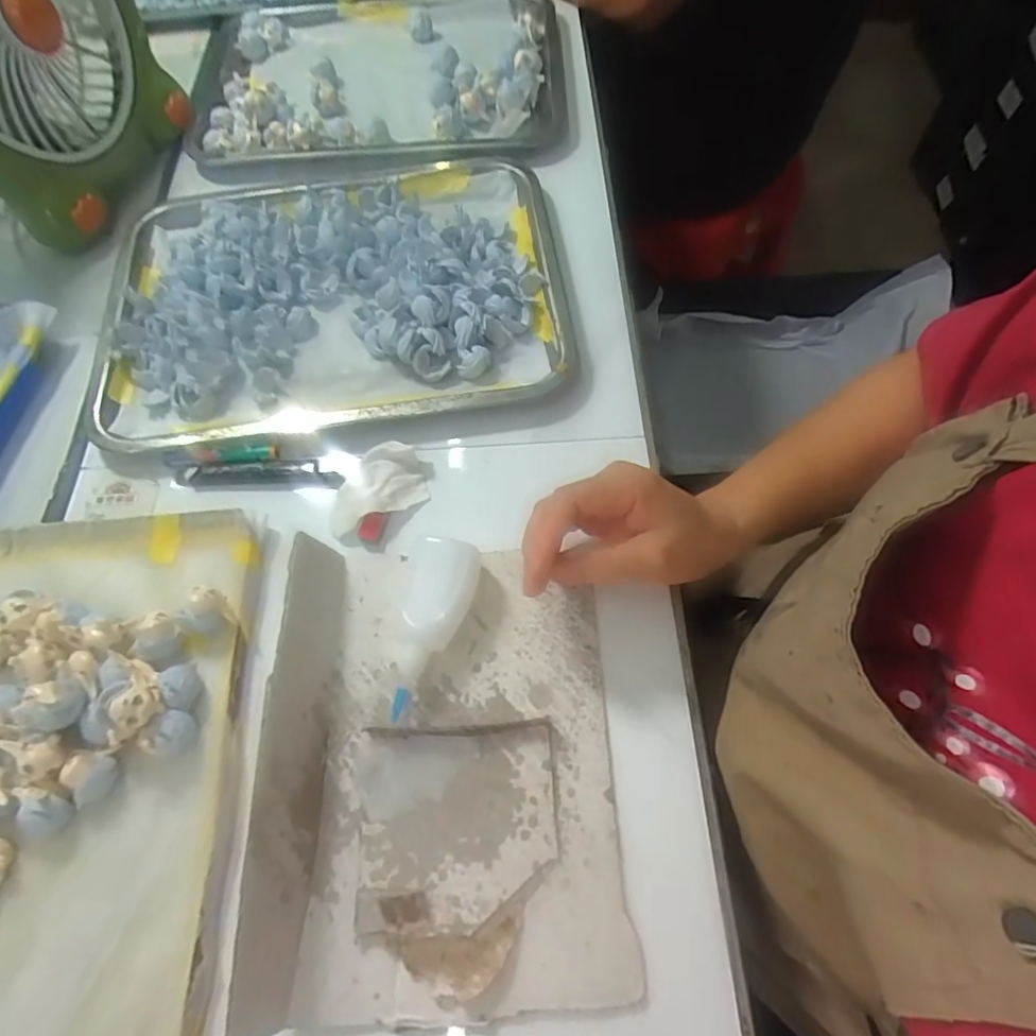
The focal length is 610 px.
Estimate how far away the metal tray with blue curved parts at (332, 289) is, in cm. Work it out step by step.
Endpoints: (93, 360), (565, 292)
Actual size ≈ 36.9 cm
Size in pixels = √((565 − 93)² + (360 − 292)²) = 477 px
Depth = focal length × actual size ÷ size in pixels = 610 × 36.9 ÷ 477 = 47.2 cm
